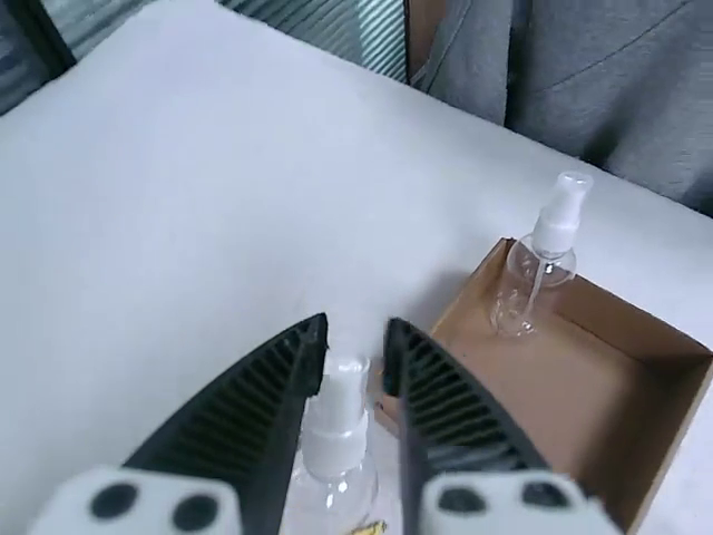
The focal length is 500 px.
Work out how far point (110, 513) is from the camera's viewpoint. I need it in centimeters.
roughly 7.0 cm
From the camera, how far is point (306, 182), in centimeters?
roughly 48.3 cm
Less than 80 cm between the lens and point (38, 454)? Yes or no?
yes
